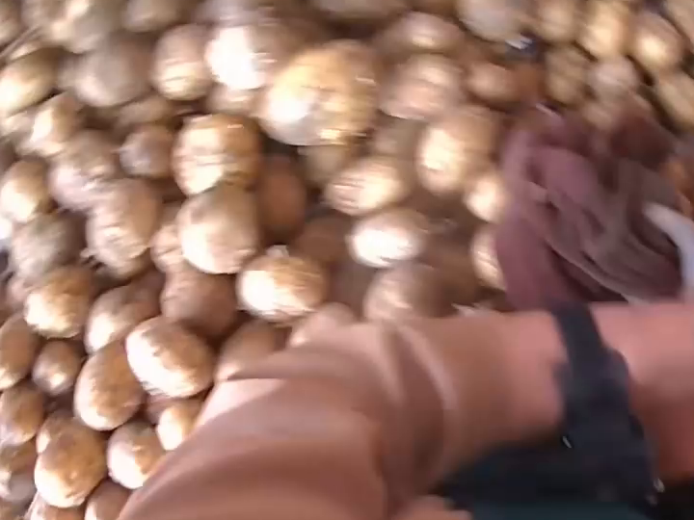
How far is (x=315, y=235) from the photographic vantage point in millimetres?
508

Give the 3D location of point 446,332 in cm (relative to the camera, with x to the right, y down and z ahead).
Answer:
(4.7, 3.4, 27.6)

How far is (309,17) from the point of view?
1.585 ft

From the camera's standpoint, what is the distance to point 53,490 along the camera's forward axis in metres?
0.419

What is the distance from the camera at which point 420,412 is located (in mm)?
266

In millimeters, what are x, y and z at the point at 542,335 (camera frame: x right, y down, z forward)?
(97, 36, 283)

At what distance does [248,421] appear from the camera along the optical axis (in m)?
0.255

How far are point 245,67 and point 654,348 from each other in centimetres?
32.9

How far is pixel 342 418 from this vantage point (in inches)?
9.85

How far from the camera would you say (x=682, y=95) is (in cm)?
48.0

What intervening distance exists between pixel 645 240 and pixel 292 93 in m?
0.269

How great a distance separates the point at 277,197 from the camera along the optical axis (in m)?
0.481

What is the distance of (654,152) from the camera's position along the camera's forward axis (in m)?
0.443

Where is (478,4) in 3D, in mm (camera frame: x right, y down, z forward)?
(107, -229, 478)
